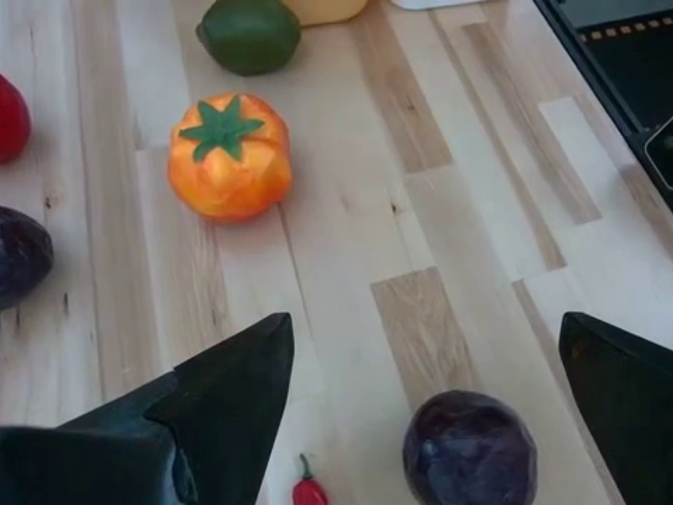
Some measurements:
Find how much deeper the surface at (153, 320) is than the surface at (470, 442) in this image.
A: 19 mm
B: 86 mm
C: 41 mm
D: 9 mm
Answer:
B: 86 mm
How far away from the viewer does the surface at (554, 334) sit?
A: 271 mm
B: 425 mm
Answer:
A: 271 mm
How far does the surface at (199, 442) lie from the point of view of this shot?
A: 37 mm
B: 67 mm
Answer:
B: 67 mm
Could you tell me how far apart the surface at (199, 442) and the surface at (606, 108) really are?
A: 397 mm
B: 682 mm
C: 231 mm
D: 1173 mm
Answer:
A: 397 mm
